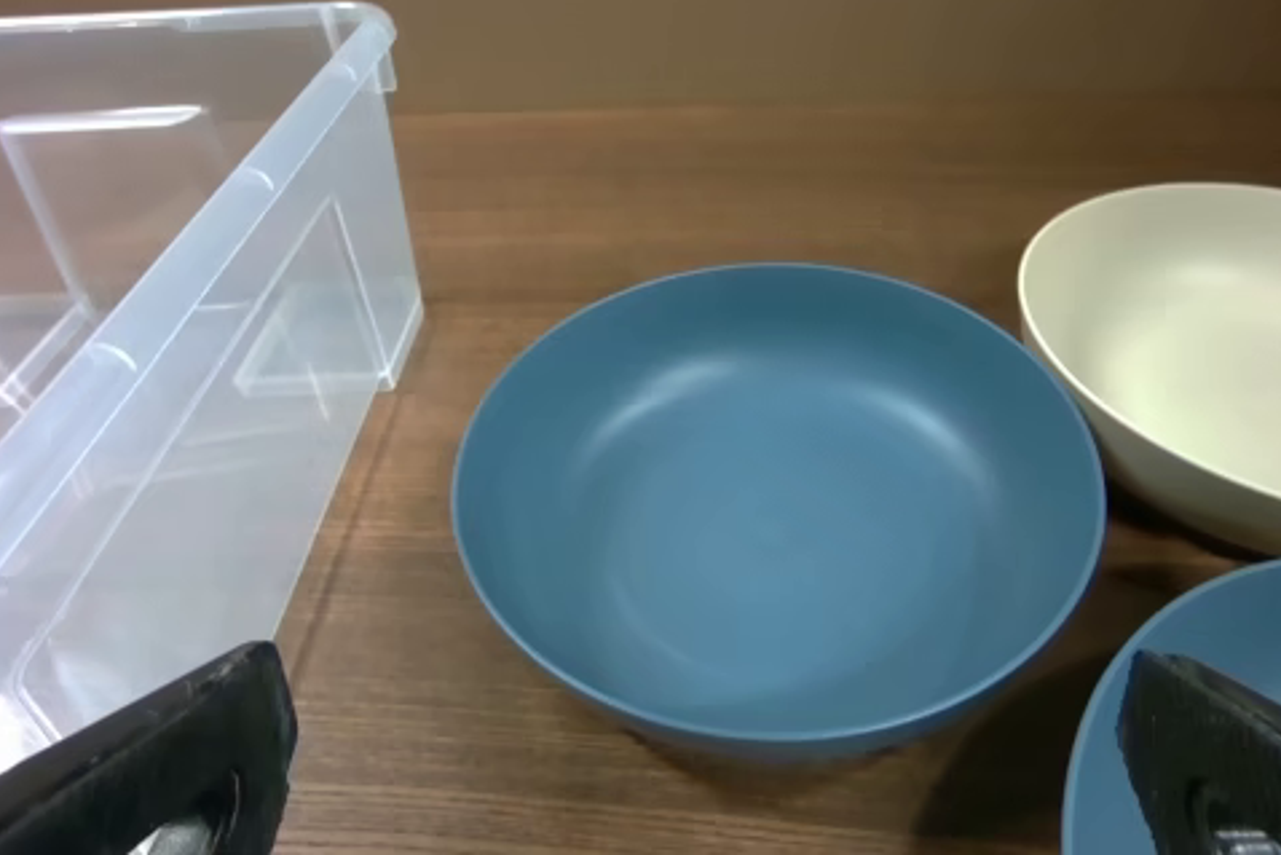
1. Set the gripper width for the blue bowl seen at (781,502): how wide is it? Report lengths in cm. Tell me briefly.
That'd be about 18.9 centimetres.
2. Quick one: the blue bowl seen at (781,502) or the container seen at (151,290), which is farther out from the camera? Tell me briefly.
Farther: the blue bowl
